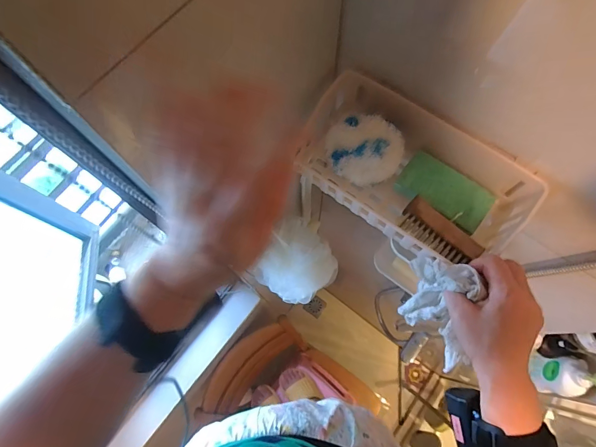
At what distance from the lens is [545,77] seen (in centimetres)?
60.0

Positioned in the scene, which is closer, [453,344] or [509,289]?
[509,289]

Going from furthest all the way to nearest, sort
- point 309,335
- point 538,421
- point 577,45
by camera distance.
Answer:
1. point 309,335
2. point 577,45
3. point 538,421

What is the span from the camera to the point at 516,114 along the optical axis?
2.144 feet

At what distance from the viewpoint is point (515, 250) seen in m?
0.542

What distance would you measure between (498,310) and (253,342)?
0.902m

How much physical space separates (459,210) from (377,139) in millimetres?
128

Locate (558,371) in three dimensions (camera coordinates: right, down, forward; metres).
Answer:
(0.601, 0.342, 0.807)

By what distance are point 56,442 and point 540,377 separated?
3.307 feet

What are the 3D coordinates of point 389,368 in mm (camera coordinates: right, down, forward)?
(455, 727, 1745)

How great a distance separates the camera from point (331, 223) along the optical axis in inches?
71.68

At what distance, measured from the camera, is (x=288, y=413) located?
42.7 cm

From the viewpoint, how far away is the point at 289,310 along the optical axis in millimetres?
1795

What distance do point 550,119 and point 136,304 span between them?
71.6 centimetres

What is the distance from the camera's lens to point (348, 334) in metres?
1.790

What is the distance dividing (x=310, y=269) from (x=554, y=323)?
1.578 ft

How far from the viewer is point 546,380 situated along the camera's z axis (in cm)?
83.2

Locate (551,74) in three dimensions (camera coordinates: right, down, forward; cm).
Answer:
(43.0, -25.3, 59.1)

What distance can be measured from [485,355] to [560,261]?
0.767 ft

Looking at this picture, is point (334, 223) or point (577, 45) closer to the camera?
point (577, 45)

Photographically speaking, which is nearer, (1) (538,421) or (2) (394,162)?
(1) (538,421)

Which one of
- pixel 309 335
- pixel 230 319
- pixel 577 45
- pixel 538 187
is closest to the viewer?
pixel 538 187

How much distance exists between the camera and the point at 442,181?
1.396ft
